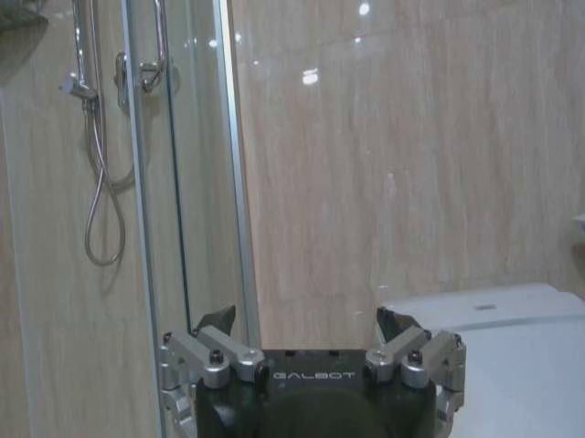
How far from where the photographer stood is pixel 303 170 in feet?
3.139

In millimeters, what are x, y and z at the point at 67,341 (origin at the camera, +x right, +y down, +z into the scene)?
(-799, 314, 1052)

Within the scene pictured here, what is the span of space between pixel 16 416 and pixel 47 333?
0.246 metres

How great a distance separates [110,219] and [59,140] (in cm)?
30.6

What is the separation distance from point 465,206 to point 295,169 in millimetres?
515

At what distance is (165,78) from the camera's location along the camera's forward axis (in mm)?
583

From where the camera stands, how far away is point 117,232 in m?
1.029

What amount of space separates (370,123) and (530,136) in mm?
448

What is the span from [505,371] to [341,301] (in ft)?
1.513

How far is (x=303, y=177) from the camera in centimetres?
95.6

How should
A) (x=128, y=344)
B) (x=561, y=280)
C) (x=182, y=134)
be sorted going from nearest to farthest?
(x=182, y=134)
(x=561, y=280)
(x=128, y=344)

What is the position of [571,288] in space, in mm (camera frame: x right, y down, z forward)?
(754, 132, 795)

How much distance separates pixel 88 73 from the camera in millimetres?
1014

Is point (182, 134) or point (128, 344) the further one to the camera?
point (128, 344)

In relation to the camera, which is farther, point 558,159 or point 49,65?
point 49,65

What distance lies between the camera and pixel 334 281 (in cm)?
91.8

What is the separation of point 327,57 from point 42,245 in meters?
1.126

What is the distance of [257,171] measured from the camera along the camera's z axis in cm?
98.4

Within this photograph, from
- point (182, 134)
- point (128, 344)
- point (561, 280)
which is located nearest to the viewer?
point (182, 134)

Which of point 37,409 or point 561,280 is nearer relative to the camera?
point 561,280

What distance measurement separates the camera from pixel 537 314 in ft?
1.777

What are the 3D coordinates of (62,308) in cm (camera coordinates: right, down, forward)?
(-82.0, 22.8, 105.9)

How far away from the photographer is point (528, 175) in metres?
0.833
